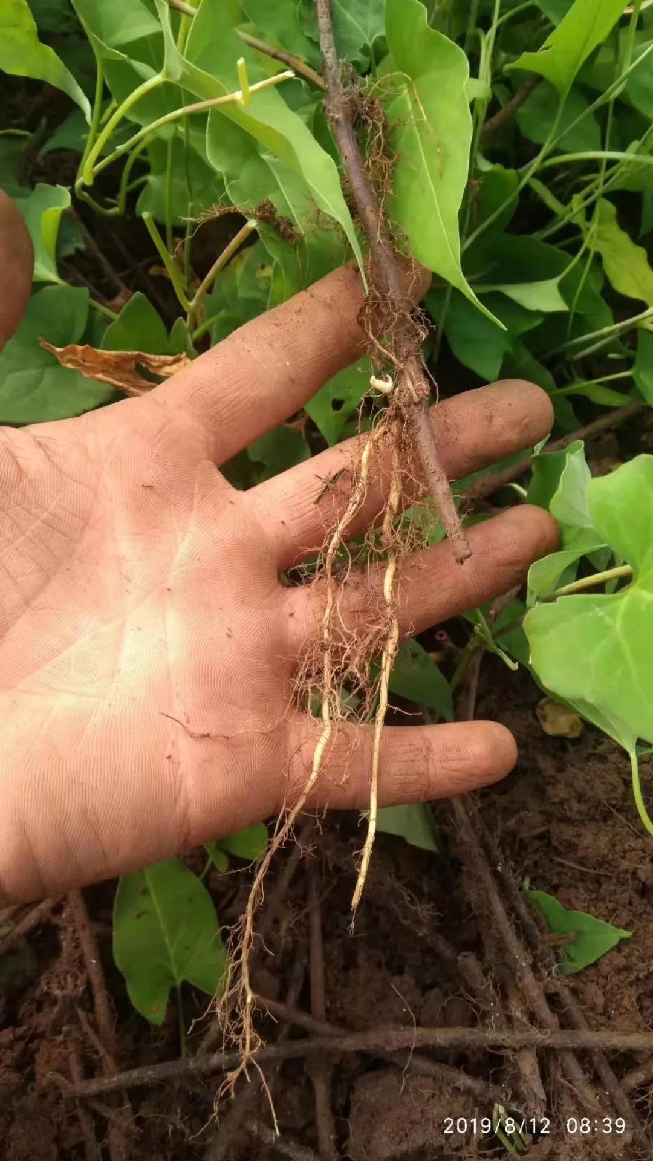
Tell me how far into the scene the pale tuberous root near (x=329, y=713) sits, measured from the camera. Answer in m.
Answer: Maybe 0.285 metres.
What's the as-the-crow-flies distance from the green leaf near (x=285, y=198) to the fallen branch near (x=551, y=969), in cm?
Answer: About 24.3 centimetres.
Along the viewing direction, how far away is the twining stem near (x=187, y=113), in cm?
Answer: 27.0 centimetres or so.
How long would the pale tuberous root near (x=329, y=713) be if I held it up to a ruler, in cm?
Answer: I'd say 19.6 centimetres.
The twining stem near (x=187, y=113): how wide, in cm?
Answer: 0.3 centimetres, roughly.
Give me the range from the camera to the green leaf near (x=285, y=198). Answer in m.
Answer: Looks like 0.286 metres.
